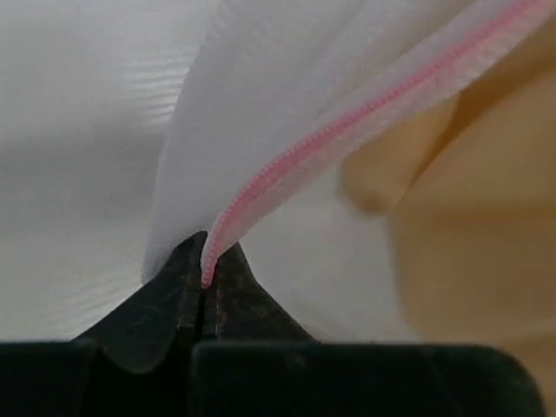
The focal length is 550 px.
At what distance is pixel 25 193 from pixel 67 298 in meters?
0.050

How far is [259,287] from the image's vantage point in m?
0.103

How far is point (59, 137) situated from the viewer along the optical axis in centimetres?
23.4

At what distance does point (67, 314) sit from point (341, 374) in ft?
0.758

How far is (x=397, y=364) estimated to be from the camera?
3.4 centimetres

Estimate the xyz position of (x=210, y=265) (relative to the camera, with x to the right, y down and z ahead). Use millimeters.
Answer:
(-14, 12, 115)

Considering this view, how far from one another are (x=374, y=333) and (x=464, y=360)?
0.288 metres

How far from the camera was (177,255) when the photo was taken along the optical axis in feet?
0.399

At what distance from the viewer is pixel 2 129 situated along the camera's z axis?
221mm

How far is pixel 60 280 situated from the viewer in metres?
0.237

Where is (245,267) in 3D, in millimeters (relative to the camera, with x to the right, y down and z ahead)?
(-7, 12, 115)

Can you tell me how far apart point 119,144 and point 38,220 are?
5.0 centimetres

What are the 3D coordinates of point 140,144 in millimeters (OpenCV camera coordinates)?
(-65, -30, 256)

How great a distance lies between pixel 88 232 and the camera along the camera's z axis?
0.799 feet

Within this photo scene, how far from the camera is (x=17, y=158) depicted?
225mm

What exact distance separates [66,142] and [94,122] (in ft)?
0.052

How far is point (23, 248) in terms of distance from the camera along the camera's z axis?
0.228 m

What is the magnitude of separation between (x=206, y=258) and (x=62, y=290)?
145 mm
